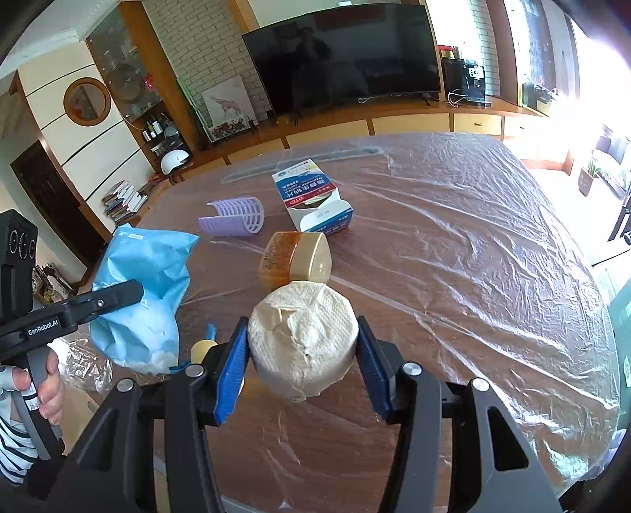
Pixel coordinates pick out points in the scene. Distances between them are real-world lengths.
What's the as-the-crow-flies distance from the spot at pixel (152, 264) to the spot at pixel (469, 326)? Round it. 23 cm.
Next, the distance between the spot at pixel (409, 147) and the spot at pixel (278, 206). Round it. 21 cm.
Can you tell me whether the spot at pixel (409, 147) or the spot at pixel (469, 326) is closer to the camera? The spot at pixel (469, 326).
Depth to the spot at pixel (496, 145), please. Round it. 25 cm.
